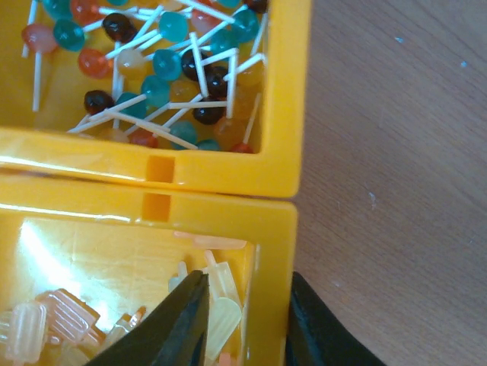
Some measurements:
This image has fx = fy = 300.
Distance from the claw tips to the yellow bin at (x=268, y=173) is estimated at 0.04 metres.
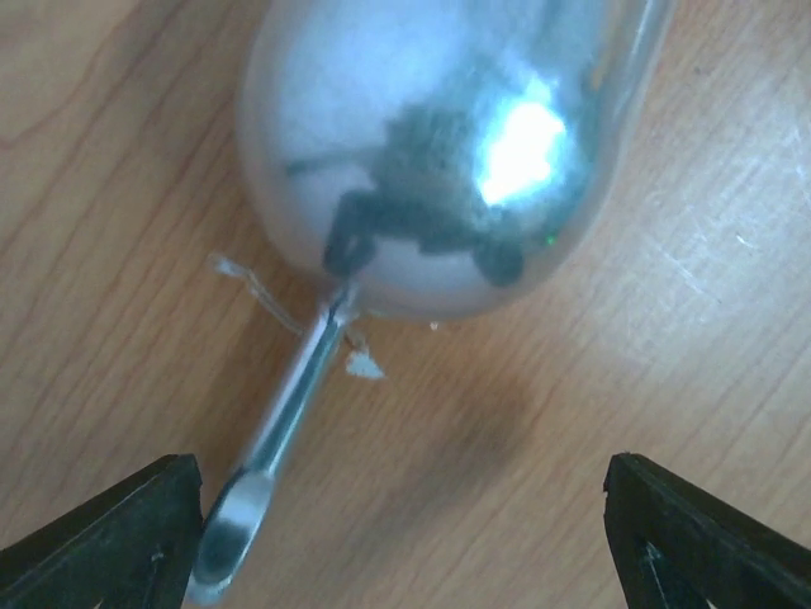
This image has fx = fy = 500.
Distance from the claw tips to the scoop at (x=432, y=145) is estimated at 0.06 metres.
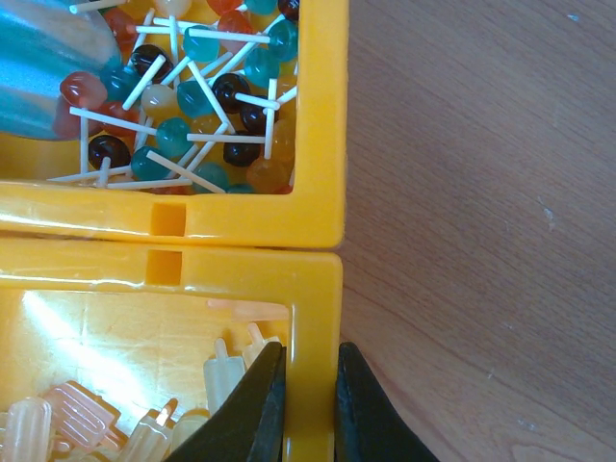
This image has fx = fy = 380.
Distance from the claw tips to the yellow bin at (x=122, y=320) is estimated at 0.09 metres.
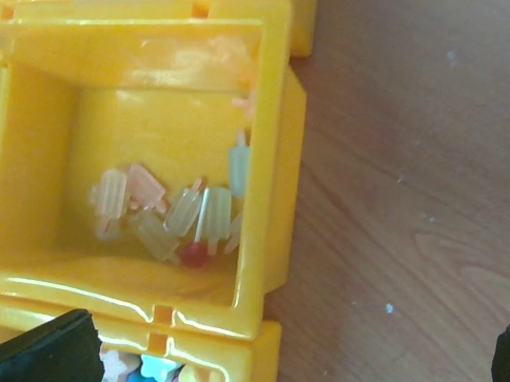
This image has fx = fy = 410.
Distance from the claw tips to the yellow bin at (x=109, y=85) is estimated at 0.21 metres.
